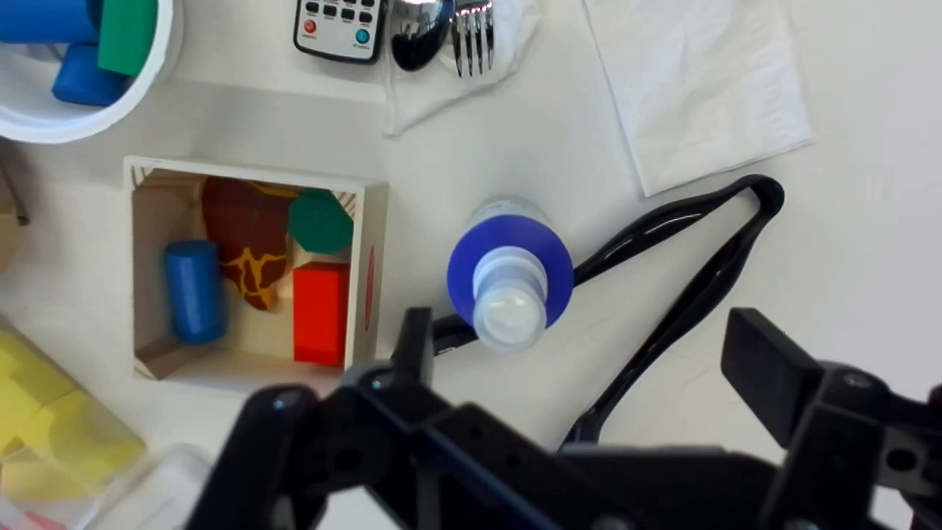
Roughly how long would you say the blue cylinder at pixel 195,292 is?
6.7 cm
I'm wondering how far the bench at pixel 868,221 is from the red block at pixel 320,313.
34.9 cm
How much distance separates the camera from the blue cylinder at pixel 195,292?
33.4 cm
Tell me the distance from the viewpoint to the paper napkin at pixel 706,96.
33.0 cm
